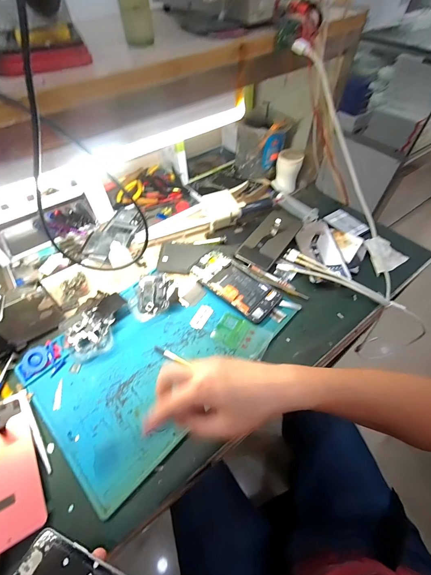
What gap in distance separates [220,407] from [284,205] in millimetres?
492

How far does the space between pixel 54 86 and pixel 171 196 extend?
0.378 m

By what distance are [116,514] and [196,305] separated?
28.5cm

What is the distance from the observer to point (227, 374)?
0.266m

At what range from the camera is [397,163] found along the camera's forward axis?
1.037 m

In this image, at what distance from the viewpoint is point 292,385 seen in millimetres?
258

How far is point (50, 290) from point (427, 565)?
2.531 ft

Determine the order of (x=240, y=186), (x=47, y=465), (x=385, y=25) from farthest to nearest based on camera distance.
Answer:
1. (x=385, y=25)
2. (x=240, y=186)
3. (x=47, y=465)

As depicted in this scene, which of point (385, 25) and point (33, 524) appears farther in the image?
point (385, 25)

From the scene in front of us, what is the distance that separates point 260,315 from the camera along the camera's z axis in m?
0.427

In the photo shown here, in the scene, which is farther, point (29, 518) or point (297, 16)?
point (297, 16)

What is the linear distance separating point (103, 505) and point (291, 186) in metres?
0.659

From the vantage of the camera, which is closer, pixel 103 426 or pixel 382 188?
pixel 103 426

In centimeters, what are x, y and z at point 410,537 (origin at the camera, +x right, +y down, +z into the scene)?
(32.7, 41.9, 44.0)

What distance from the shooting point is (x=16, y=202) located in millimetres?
481

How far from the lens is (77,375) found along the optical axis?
38.1 cm

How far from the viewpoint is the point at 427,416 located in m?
0.253

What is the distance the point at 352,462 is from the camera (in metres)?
0.541

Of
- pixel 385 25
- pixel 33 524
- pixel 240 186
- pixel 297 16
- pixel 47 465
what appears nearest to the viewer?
pixel 33 524

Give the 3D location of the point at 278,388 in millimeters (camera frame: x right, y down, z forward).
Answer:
(61, 98, 256)

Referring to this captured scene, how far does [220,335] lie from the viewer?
415mm

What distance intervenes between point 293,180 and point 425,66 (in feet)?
2.228

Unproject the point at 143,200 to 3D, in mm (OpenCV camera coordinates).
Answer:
(-161, -193, 596)
